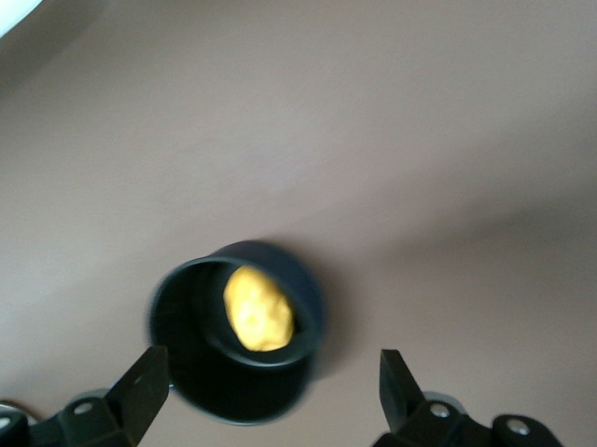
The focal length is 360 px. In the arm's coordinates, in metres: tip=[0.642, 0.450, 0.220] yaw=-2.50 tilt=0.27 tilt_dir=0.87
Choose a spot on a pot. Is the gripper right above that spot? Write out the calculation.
Pot: pixel (201, 372)
Where the gripper would land: (343, 247)
Error right in the image ≈ -0.141 m
Error up in the image ≈ -0.130 m
Image right, in the arm's axes = (cos(yaw), sin(yaw)) = (cos(-2.50), sin(-2.50)) = (-0.801, -0.598)
Image up, in the arm's axes = (-sin(yaw), cos(yaw)) = (0.598, -0.801)
Move = error right × image right + error up × image up = -0.141 × (-0.801, -0.598) + (-0.130) × (0.598, -0.801) = (0.035, 0.188) m
New position = tip + move = (0.642, 0.450) + (0.035, 0.188) = (0.677, 0.638) m
Distance to move = √(0.035² + 0.188²) = 0.191 m
Lined up (within 0.02 m)? 0.191 ≥ 0.02, so no
